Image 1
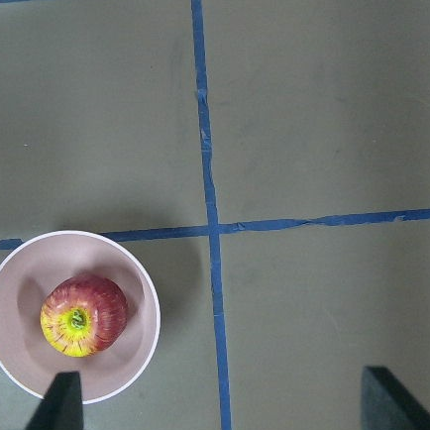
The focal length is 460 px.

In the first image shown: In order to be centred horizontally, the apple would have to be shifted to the right.
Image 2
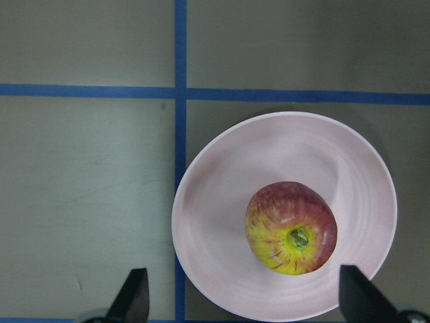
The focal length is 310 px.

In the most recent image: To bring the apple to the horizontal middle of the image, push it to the left.
